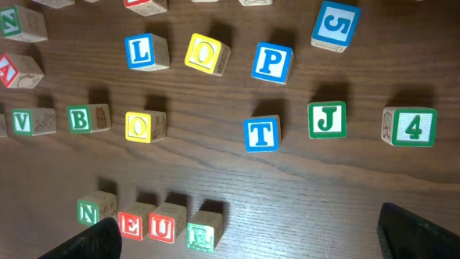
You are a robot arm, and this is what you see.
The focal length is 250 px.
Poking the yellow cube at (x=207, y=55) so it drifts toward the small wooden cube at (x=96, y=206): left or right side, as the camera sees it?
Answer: Right
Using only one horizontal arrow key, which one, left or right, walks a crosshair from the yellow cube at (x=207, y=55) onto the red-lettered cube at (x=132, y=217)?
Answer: Left
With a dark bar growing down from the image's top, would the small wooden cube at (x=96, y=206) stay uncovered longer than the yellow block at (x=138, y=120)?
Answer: Yes
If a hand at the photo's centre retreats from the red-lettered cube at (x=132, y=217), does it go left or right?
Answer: Right
